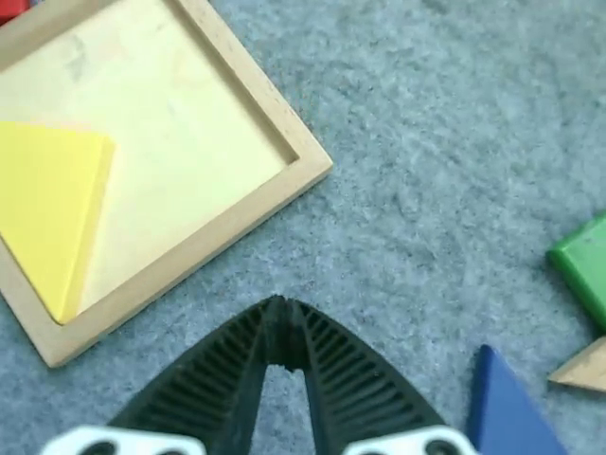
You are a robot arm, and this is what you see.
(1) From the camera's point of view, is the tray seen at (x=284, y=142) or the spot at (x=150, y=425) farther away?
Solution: the tray seen at (x=284, y=142)
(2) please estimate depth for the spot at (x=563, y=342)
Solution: 15.8 centimeters
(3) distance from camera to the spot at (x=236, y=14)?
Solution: 18.0 centimeters
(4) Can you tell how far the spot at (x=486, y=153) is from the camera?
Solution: 17.2 centimeters
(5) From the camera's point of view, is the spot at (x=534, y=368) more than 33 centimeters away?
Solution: no
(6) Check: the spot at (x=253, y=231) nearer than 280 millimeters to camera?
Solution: yes
